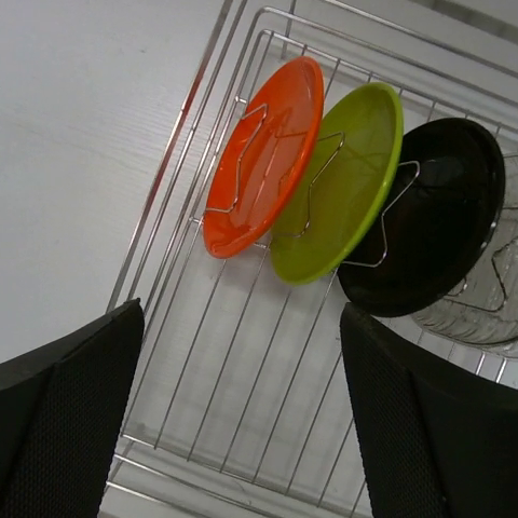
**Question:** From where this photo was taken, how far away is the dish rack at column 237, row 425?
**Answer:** About 38.5 centimetres from the camera.

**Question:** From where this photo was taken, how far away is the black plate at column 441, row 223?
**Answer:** About 27.7 centimetres from the camera.

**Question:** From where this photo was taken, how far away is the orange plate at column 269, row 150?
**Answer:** About 28.5 centimetres from the camera.

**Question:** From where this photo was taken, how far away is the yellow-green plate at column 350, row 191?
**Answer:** About 27.4 centimetres from the camera.

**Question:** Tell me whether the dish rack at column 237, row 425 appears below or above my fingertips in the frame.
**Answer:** The dish rack at column 237, row 425 appears below the fingertips in the frame.

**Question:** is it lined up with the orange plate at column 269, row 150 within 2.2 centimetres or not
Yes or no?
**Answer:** No

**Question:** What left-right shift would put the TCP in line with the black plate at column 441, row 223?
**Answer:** From here, 12.7 centimetres right.

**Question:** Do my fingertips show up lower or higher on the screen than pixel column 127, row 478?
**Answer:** In the picture, the fingertips appear higher than pixel column 127, row 478.

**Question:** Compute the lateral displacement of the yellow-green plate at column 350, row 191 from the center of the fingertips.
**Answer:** Something like 6.5 centimetres right.

